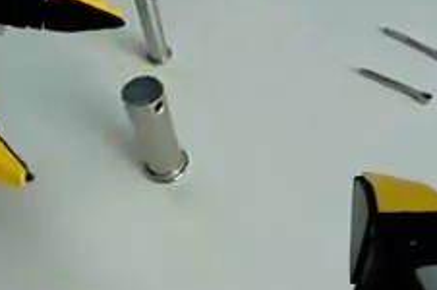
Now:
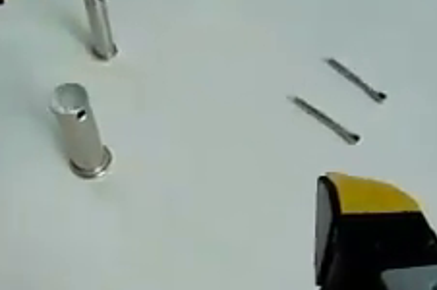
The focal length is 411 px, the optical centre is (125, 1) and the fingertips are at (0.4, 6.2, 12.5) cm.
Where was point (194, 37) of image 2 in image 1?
[246, 28]
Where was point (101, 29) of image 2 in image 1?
[154, 32]
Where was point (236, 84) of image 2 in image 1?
[298, 65]
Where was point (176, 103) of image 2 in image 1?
[243, 93]
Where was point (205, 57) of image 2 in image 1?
[262, 45]
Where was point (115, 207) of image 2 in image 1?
[193, 208]
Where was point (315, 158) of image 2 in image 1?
[391, 122]
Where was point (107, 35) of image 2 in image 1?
[160, 37]
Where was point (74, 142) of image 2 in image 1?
[149, 141]
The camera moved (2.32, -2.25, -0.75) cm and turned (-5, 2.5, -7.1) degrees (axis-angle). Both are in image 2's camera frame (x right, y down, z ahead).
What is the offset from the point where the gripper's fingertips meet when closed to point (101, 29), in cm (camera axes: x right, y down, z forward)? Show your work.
Same point in image 1: (154, 32)
Lens distortion: small
With the camera's turn undone = (154, 32) rotated by (5, -2.5, 7.1) degrees = (134, -2)
Shift in x = 134 - 101 = 33 px
Pixels from centre = 134 - 125 = 9 px
Depth = (focal length * move right - pixels from centre * move ahead) / shift = (411 * 2.32 - 9 * (-0.75)) / 33 = (953.52 - (-6.75)) / 33 = 960.27 / 33 = 29.1 cm
Right of the camera = (x - centre x) * depth / focal length = (101 - 125) * 29.1 / 411 = -1.7 cm
Down from the camera = (y - centre y) * depth / focal length = (29 - 1) * 29.1 / 411 = 2.0 cm
From the fingertips = (right, down, depth) - fingertips = (-1.7, 2.0, 29.1) - (0.4, 6.2, 12.5) = (-2.1, -4.2, 16.6) cm
If I closed now, would that point be between the fingertips? no
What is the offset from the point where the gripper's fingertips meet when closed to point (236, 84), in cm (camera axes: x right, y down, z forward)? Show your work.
Same point in image 1: (298, 65)
Lens distortion: too large to triangulate
Depth by eye: about 26.6 cm
Right of the camera: about 7.5 cm
Down from the camera: about 5.6 cm
From the fingertips = (right, down, depth) - fingertips = (7.5, 5.6, 26.6) - (0.4, 6.2, 12.5) = (7.1, -0.6, 14.1) cm
If I closed now, would that point be between the fingertips? no
